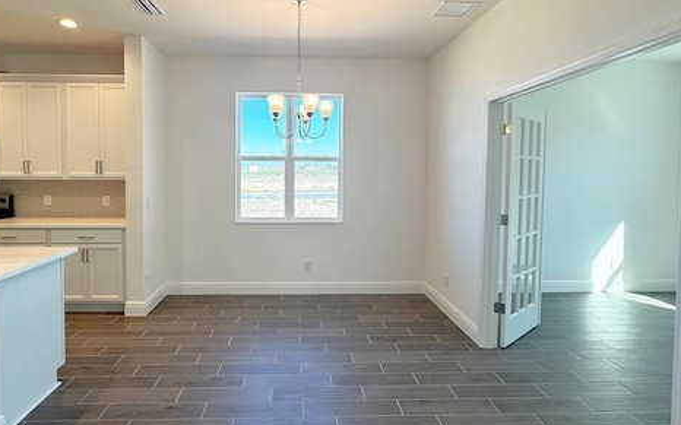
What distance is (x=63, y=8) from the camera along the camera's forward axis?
4.52m

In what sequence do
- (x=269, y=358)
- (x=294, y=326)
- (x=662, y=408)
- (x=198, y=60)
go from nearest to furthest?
(x=662, y=408), (x=269, y=358), (x=294, y=326), (x=198, y=60)

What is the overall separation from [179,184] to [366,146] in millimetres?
2212

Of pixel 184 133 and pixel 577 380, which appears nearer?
pixel 577 380

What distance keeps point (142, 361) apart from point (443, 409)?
2.21 m

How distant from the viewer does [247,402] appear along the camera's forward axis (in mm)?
3334

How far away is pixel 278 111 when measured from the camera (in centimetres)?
458

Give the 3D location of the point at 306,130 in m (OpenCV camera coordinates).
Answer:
(-0.40, -0.94, 6.50)

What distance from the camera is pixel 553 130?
7.07 m

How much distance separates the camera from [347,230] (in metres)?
6.64

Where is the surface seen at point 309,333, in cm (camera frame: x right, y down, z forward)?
(-28, 107, 487)

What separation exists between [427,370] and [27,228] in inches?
159

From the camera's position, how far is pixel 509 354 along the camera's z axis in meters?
4.41

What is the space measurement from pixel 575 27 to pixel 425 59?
11.3ft

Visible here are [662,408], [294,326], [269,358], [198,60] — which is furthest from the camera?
[198,60]

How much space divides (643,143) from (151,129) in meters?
5.84

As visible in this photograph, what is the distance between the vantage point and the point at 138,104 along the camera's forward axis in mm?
5415

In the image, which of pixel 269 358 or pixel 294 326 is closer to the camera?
pixel 269 358

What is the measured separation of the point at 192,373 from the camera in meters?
3.81

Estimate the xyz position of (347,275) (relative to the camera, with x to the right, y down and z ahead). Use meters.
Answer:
(0.07, 0.75, 6.67)

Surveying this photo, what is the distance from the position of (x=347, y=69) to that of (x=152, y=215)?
2750 mm

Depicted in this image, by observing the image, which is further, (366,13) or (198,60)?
(198,60)

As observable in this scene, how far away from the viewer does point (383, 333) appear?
16.2ft
